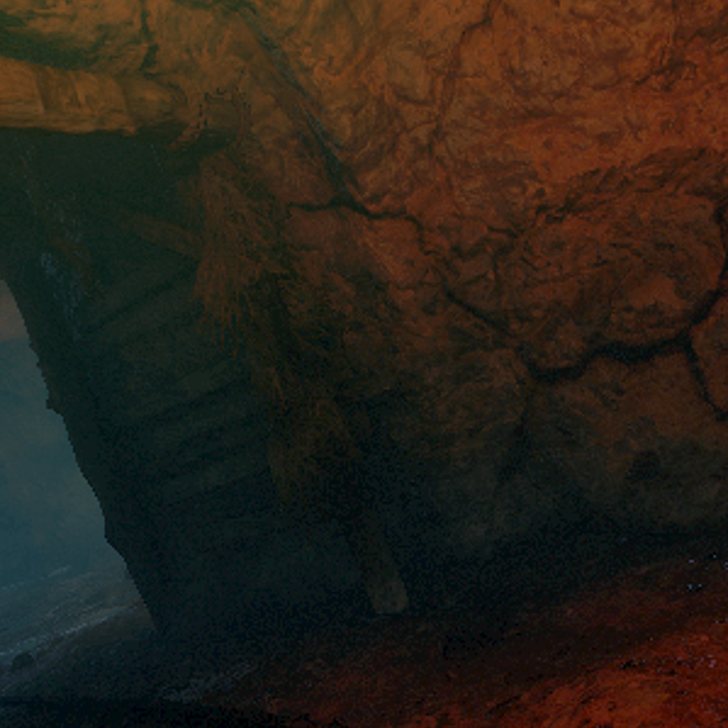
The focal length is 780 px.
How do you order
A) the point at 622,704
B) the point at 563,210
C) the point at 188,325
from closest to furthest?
the point at 622,704
the point at 563,210
the point at 188,325

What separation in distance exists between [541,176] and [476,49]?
0.90m

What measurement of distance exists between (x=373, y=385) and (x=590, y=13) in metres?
2.76

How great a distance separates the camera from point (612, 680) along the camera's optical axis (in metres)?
3.13

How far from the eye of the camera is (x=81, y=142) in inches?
278

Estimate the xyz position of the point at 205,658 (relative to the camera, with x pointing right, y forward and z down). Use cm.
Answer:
(-138, 654, 260)

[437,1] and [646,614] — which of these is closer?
[646,614]

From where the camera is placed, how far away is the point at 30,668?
8.72 m

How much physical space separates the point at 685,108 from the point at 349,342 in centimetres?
285

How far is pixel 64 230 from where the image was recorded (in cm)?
665

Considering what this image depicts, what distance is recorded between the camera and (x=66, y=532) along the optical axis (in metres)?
22.3

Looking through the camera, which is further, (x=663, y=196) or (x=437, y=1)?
(x=437, y=1)

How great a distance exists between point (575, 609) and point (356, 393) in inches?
95.6

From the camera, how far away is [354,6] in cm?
549

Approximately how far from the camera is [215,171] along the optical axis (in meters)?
6.15

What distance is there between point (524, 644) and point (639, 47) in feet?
11.6

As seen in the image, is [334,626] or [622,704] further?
[334,626]

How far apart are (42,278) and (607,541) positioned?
5618 millimetres

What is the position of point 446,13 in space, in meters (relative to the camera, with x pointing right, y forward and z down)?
(0.55, 5.47, -2.16)

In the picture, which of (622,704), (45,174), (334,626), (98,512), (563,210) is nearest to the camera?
(622,704)

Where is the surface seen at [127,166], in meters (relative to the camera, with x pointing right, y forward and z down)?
(-1.83, 6.62, -1.46)

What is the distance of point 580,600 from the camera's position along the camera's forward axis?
4708mm

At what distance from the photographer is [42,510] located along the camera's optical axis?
885 inches
